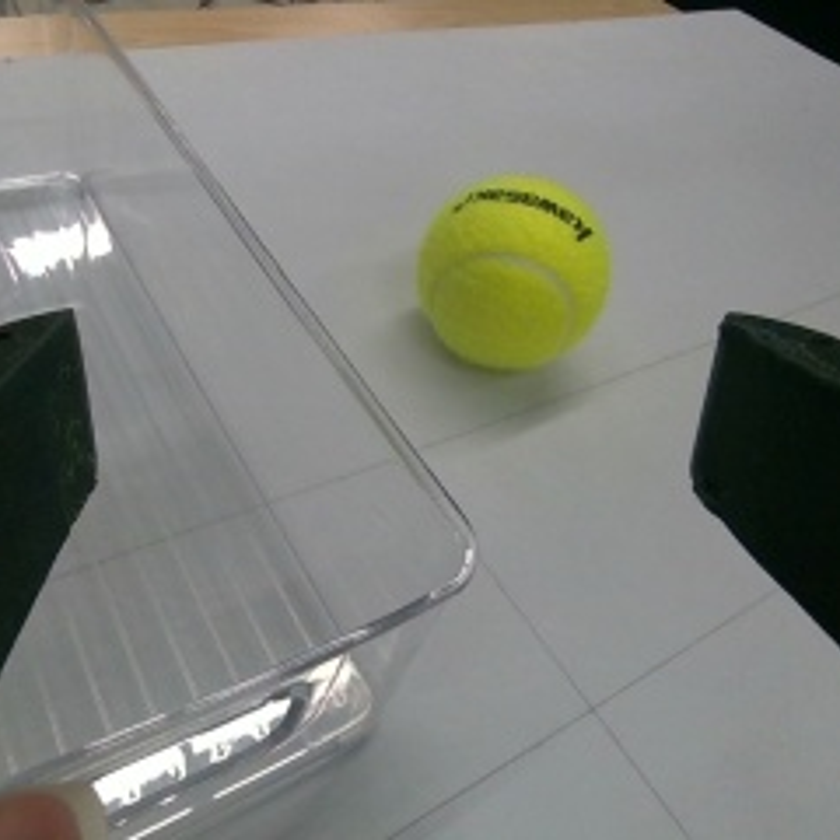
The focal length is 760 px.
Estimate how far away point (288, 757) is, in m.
0.174
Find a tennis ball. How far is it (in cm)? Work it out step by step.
Location: (512, 253)
Endpoints: (512, 176), (512, 369)
Size in pixels = 369 - 176 = 193 px
Physical size ~ 6.3 cm
Depth = focal length * physical size / size in pixels = 760 * 6.3 / 193 = 24.8 cm
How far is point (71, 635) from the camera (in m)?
0.188
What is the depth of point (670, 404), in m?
0.285
